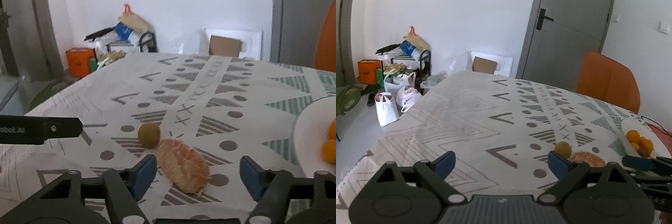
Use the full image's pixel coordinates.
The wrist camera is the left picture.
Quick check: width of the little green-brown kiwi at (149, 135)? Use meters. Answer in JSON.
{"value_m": 0.026}

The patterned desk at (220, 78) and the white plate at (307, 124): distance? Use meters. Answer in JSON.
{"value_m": 0.194}

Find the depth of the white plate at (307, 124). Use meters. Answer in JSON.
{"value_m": 0.200}

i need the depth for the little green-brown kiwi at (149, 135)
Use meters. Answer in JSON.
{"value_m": 0.226}

